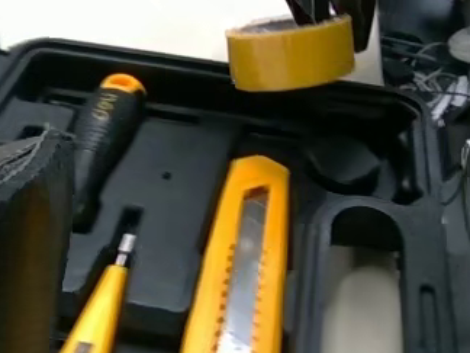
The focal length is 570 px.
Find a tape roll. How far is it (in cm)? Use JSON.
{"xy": [274, 54], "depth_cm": 20.1}
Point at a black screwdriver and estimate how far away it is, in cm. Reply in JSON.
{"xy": [108, 124], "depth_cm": 23.1}
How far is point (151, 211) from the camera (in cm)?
21.3
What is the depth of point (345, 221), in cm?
21.0
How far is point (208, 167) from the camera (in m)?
0.23
